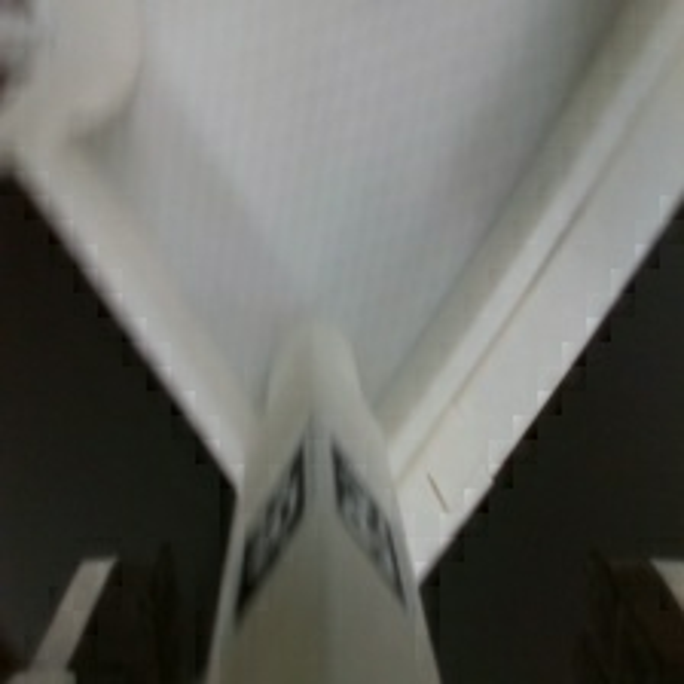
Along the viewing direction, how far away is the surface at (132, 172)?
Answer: Around 6.4 in.
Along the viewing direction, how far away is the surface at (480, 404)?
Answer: Around 6.2 in.
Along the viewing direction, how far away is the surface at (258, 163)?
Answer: Around 6.5 in.
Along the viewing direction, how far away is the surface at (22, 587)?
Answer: Around 7.3 in.
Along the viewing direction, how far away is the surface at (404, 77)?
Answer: Around 6.5 in.
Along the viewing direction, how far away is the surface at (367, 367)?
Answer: Around 7.1 in.
